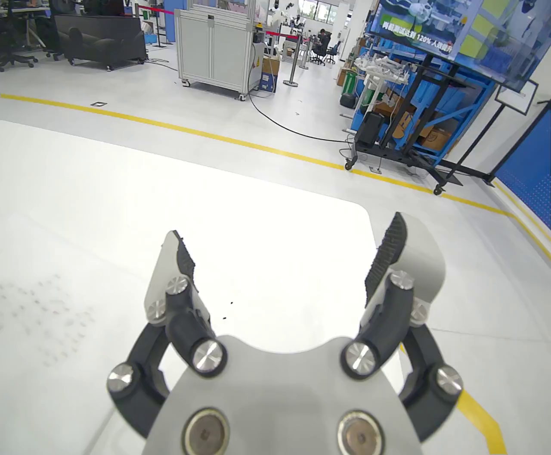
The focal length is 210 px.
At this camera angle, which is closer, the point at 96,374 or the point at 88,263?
the point at 96,374

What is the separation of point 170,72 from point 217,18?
1.571 meters

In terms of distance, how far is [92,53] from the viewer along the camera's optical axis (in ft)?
8.592

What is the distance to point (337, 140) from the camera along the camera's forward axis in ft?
8.360

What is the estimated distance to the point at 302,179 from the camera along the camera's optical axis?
5.848ft

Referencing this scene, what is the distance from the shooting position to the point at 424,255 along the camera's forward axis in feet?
0.265

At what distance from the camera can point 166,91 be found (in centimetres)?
266.9

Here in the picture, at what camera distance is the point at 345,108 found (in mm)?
3669

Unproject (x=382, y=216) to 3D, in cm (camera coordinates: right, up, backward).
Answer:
(82.6, -0.7, -163.2)

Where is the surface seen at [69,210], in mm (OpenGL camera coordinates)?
(-327, 7, -297)

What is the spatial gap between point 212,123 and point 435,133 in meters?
2.623

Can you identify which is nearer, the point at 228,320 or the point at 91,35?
the point at 228,320

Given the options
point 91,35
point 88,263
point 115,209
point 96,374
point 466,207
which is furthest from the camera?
point 91,35

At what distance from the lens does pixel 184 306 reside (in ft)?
0.248

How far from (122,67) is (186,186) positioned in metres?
4.360

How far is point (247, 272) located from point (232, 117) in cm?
252.8

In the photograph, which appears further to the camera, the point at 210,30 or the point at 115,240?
the point at 210,30

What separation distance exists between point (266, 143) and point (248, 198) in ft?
6.106

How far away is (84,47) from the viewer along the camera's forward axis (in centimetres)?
254.7

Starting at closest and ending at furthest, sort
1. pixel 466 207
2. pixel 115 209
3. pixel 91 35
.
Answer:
pixel 115 209, pixel 466 207, pixel 91 35

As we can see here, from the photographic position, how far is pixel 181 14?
7.364 feet

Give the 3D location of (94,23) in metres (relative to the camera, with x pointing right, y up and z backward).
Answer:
(-2.524, 2.603, -2.430)

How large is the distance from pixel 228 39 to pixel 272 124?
115.1 cm
